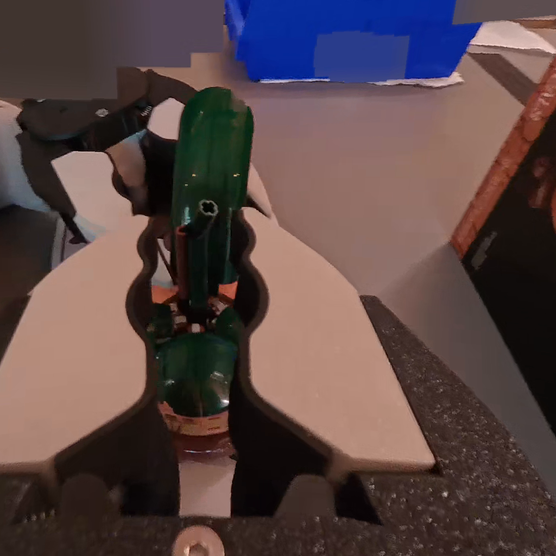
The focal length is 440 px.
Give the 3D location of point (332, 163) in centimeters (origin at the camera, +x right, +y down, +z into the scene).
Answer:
(4.9, -11.3, 43.8)

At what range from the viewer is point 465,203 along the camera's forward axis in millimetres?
420

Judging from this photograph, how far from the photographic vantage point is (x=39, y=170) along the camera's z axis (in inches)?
7.82

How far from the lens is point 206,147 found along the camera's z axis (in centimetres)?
15.9

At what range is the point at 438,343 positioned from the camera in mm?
312

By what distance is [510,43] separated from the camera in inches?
26.83

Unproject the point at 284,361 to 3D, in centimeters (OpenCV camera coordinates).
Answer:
(0.0, 1.5, 8.0)

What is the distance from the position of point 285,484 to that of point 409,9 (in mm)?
561

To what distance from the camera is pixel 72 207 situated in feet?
0.615

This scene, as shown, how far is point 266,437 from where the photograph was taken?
72 mm

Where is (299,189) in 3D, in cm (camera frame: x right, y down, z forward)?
(1.7, -8.2, 40.6)

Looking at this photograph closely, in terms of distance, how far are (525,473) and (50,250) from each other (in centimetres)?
32.6

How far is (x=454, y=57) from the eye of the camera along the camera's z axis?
22.34 inches

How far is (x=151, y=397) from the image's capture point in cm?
7.0
